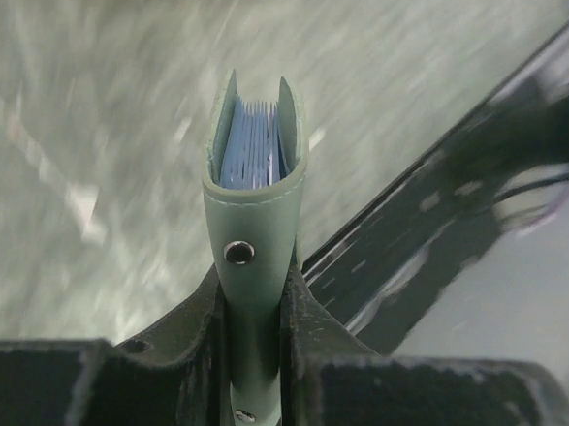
Compared with the point at (151, 107), is the point at (497, 51) closer to the camera?
A) Yes
B) No
Answer:
B
Compared with the point at (447, 140), is the point at (101, 301) closer to the camera?
A) No
B) Yes
Answer:
B
Compared with the point at (277, 32), is the point at (412, 238) closer to the camera?
A) Yes
B) No
Answer:
B
